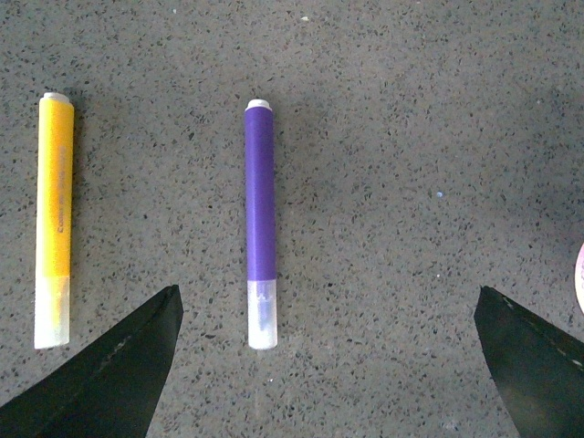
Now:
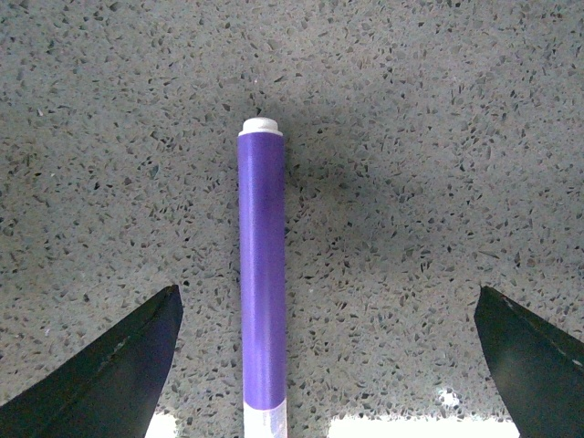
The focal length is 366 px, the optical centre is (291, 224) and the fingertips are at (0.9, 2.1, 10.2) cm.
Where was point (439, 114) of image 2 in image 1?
[372, 100]
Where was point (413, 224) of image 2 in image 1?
[358, 169]
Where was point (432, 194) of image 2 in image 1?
[370, 150]
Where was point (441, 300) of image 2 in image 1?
[379, 218]
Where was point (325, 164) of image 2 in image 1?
[299, 131]
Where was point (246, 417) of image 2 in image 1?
[250, 292]
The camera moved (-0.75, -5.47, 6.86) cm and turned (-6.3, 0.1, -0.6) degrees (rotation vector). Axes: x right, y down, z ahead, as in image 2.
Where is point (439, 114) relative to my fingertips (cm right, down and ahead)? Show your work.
Same point in image 1: (372, 100)
Lens distortion: small
Without the rotation = (372, 100) rotated by (6.3, -0.1, 0.6) degrees = (377, 54)
Disparity in x = 377 - 439 = -62 px
Pixels from centre = 377 - 291 = 86 px
Depth = (focal length * move right - pixels from centre * move ahead) / disparity = (366 * (-0.75) - 86 * 6.86) / (-62) = (-274.5 - 589.96) / (-62) = -864.46 / (-62) = 13.9 cm
Right of the camera = (x - centre x) * depth / focal length = (439 - 291) * 13.9 / 366 = 5.6 cm
Down from the camera = (y - centre y) * depth / focal length = (114 - 224) * 13.9 / 366 = -4.2 cm
From the fingertips = (right, down, depth) - fingertips = (5.6, -4.2, 13.9) - (0.9, 2.1, 10.2) = (4.7, -6.3, 3.7) cm
Would closing now pinch that exact spot? no
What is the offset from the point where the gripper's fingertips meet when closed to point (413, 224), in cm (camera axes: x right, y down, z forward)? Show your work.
Same point in image 1: (358, 169)
Lens distortion: small
Without the rotation = (358, 169) rotated by (6.3, -0.1, 0.6) degrees = (360, 128)
Disparity in y = 128 - 224 = -96 px
Pixels from centre = 128 - 224 = -96 px
Depth = (focal length * move down - pixels from centre * move ahead) / disparity = (366 * (-5.47) - (-96) * 6.86) / (-96) = (-2002.02 - (-658.56)) / (-96) = -1343.46 / (-96) = 14.0 cm
Right of the camera = (x - centre x) * depth / focal length = (413 - 291) * 14.0 / 366 = 4.7 cm
Down from the camera = (y - centre y) * depth / focal length = (224 - 224) * 14.0 / 366 = 0.0 cm
From the fingertips = (right, down, depth) - fingertips = (4.7, 0.0, 14.0) - (0.9, 2.1, 10.2) = (3.8, -2.1, 3.8) cm
Would closing now pinch that exact spot? no
